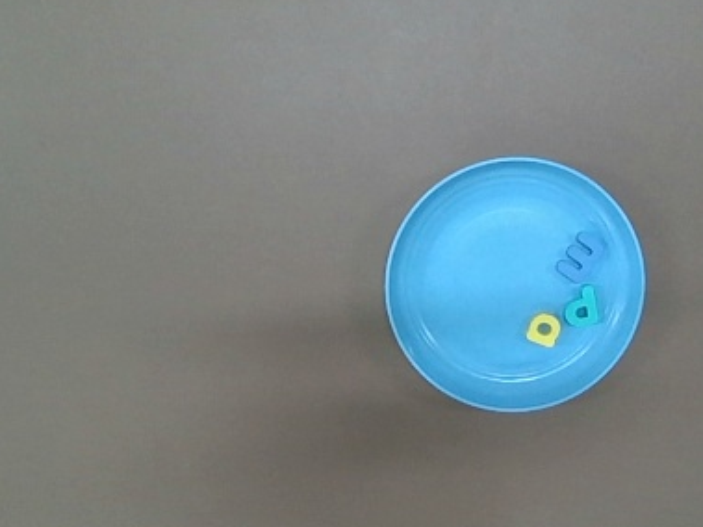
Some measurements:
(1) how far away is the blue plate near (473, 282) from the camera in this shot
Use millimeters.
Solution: 556 millimetres
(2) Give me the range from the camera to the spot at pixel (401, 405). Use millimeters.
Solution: 584 millimetres
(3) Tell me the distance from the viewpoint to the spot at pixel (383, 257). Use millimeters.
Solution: 568 millimetres
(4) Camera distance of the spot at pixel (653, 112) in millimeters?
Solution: 526 millimetres
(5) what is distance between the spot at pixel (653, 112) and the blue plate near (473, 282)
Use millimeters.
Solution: 189 millimetres
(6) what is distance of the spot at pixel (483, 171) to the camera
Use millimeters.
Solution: 532 millimetres
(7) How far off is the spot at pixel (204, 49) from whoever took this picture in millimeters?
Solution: 559 millimetres
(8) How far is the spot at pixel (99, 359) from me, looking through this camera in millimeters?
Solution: 608 millimetres
